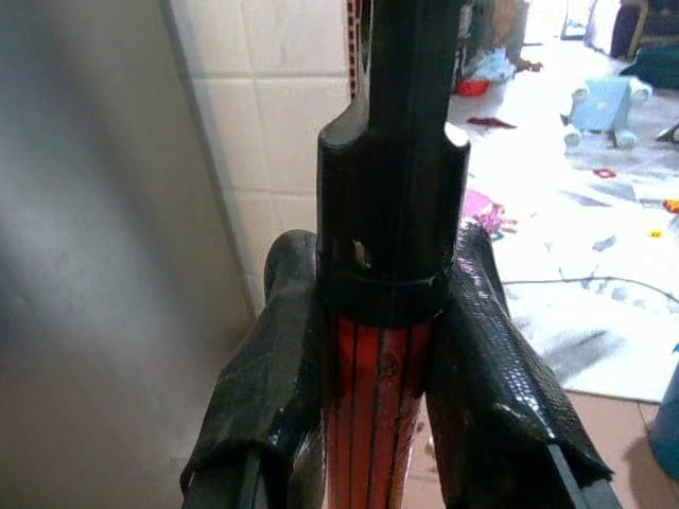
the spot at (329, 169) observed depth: 6.5 centimetres
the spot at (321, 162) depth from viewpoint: 6.6 centimetres
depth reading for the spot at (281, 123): 81.5 centimetres
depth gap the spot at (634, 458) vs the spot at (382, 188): 85.2 centimetres
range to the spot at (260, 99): 79.3 centimetres
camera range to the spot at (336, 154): 6.3 centimetres
